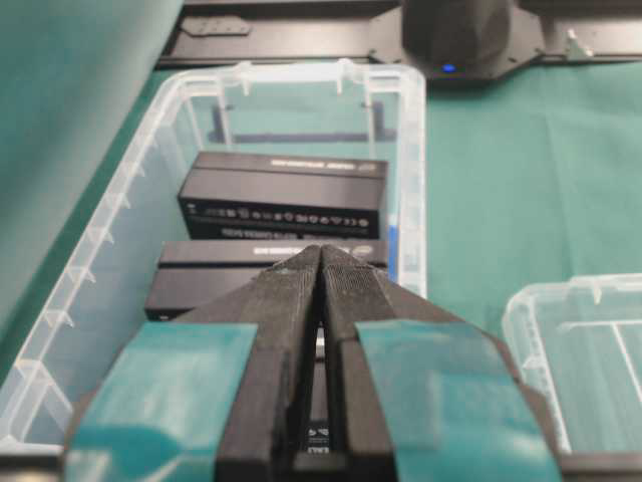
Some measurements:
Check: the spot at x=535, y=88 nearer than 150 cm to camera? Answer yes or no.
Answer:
Yes.
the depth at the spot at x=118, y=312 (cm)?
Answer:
Roughly 37.2 cm.
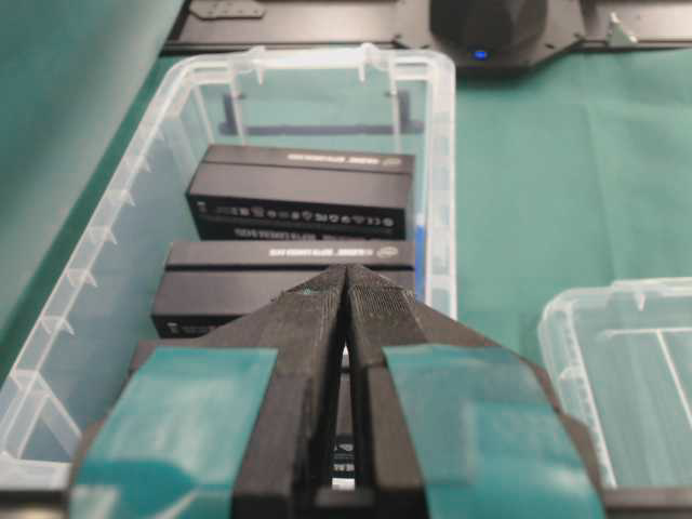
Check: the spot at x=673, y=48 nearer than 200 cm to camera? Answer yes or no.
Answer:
Yes.
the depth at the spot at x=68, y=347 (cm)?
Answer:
Roughly 31.8 cm.
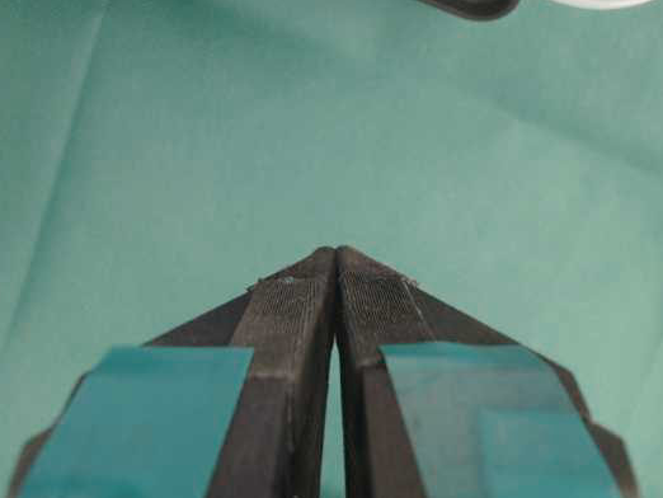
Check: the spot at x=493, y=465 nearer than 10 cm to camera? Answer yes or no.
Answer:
Yes.
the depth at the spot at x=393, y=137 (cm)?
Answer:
Roughly 29.9 cm.
